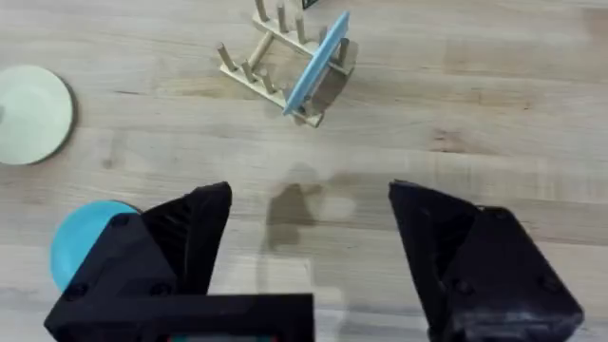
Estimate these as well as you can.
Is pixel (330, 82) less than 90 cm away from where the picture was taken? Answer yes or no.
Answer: Yes.
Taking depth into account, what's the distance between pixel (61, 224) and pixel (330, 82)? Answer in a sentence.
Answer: The distance from pixel (61, 224) to pixel (330, 82) is 33.9 cm.
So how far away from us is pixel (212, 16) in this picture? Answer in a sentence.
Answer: Pixel (212, 16) has a depth from the camera of 41.1 cm.
